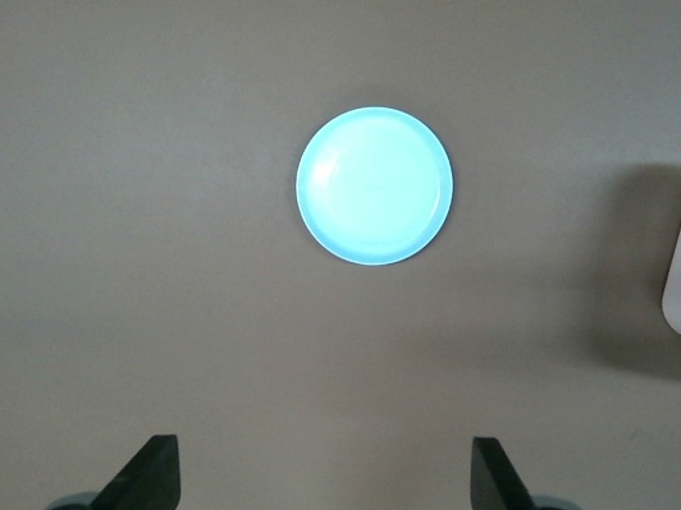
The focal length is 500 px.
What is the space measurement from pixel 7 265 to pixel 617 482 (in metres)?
0.849

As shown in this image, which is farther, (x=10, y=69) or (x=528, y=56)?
(x=10, y=69)

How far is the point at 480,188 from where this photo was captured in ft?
1.963

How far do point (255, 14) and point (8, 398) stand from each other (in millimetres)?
602

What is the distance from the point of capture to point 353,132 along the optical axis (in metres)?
0.599

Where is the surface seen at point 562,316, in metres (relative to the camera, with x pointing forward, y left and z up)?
(0.604, -0.276, -0.077)

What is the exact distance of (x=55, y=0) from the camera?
2.038 feet

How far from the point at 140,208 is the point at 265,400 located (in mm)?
294

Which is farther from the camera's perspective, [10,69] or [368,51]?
[10,69]

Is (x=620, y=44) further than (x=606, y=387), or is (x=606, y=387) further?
(x=606, y=387)

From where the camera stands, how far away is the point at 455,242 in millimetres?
607

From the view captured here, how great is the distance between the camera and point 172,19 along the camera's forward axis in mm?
611

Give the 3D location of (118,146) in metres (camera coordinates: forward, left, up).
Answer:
(0.632, 0.277, 0.135)

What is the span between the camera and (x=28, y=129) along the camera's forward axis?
64.0cm

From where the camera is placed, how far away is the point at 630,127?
57.6 centimetres

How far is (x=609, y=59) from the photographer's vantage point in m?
0.572

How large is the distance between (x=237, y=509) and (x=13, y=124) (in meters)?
0.581

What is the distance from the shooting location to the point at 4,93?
0.638m

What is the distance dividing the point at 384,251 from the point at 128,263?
0.329 meters

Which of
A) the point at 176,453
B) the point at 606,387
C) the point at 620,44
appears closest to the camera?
the point at 176,453

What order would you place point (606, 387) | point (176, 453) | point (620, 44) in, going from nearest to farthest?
1. point (176, 453)
2. point (620, 44)
3. point (606, 387)

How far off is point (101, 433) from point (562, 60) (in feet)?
2.484

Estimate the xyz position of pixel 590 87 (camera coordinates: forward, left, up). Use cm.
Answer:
(57.6, -29.3, 19.6)
